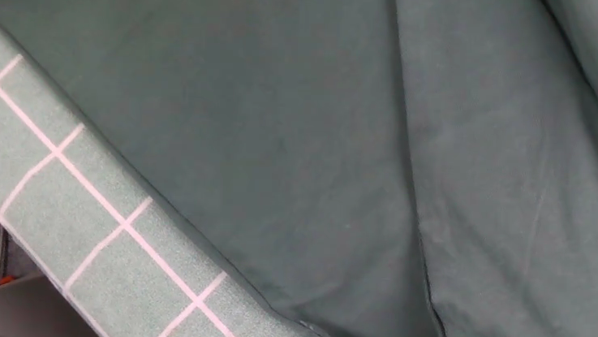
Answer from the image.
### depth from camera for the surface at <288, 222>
about 31 centimetres

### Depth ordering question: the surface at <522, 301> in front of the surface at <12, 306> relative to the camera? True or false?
true

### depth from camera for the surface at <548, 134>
about 28 centimetres

